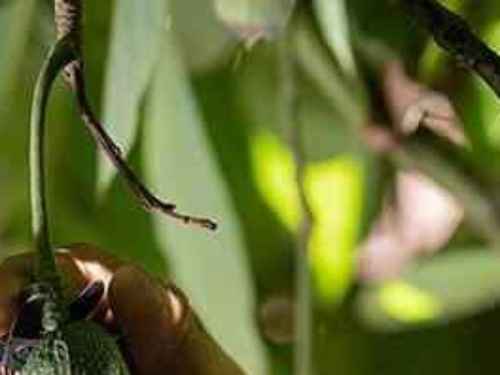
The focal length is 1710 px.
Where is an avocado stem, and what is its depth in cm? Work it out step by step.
Pixel: (40, 196)
Endpoints: (48, 328), (67, 33)
Size in the image = sqrt((67 - 48)**2 + (328 - 33)**2) = 296 px
Physical size ~ 9.7 cm
Distance = focal length * physical size / size in the image = 1710 * 9.7 / 296 = 56.0 cm
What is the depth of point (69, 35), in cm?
55.7
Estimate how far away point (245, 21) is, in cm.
69.8
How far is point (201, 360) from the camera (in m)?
0.689
